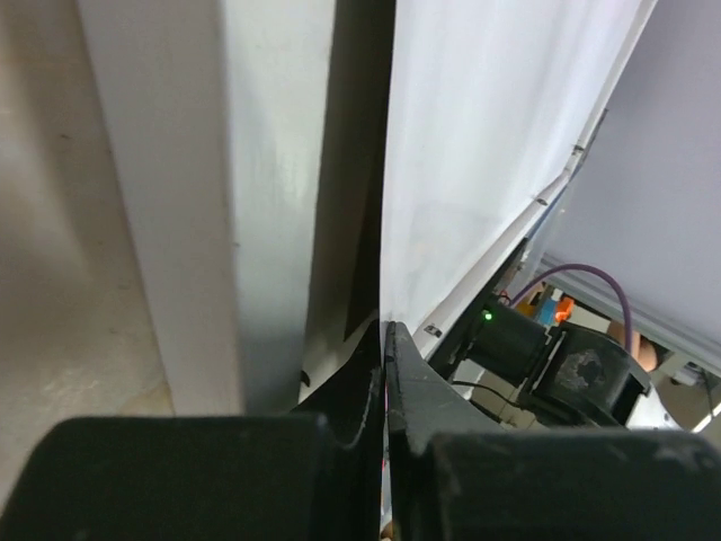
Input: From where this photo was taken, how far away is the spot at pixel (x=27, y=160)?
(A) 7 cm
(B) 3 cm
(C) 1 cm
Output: A
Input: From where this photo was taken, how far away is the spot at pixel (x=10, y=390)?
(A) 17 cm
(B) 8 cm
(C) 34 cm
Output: B
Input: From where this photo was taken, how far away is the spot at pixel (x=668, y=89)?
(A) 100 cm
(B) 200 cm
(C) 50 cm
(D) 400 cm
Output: C
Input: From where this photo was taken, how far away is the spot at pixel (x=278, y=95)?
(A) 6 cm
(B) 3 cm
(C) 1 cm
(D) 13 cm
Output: A
